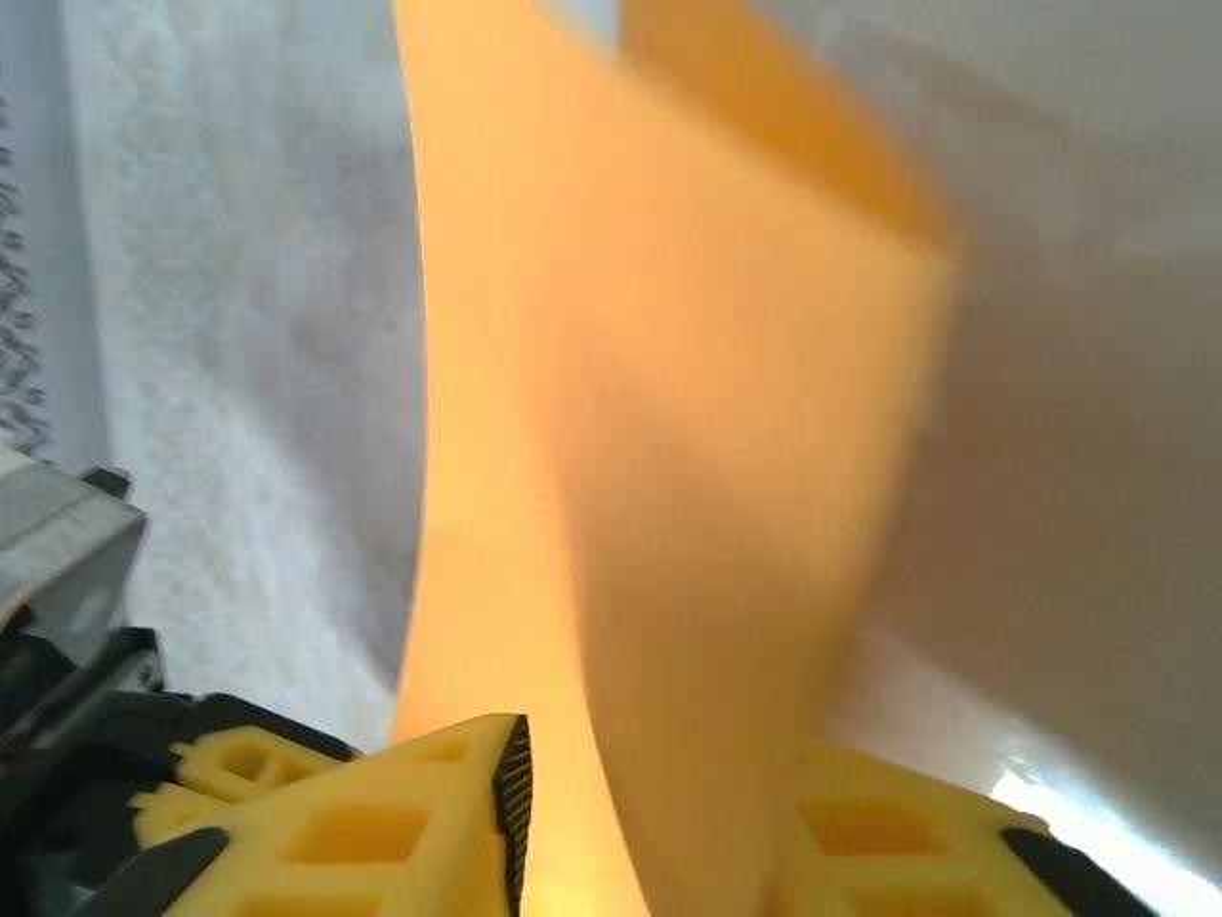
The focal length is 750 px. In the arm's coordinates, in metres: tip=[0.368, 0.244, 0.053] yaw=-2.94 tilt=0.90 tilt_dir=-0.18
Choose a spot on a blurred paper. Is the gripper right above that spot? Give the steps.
Blurred paper: at (667, 423)
Spot straight below the gripper: (799, 665)
Error right in the image ≈ -0.025 m
Error up in the image ≈ 0.037 m
Image right, in the arm's axes = (cos(yaw), sin(yaw)) = (cos(-2.94), sin(-2.94)) = (-0.980, -0.200)
Image up, in the arm's axes = (-sin(yaw), cos(yaw)) = (0.200, -0.980)
Move = error right * image right + error up * image up = -0.025 * (-0.980, -0.200) + 0.037 * (0.200, -0.980) = (0.032, -0.031) m
Goal = tip + move = (0.368, 0.244) + (0.032, -0.031) = (0.400, 0.213) m
Length of the move = sqrt(0.032^2 + (-0.031)^2) = 0.045 m
Lined up (within 0.02 m)? 0.045 >= 0.02, so no
